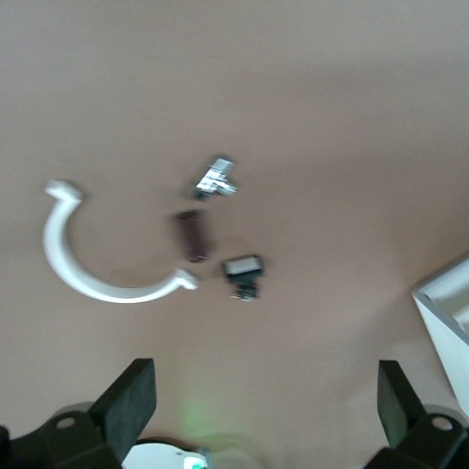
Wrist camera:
* **end effector advance needed to reach the white C-shaped clip:** 0.259m
* **fingertip line-up move for the white C-shaped clip:** Left 0.235m, then up 0.087m
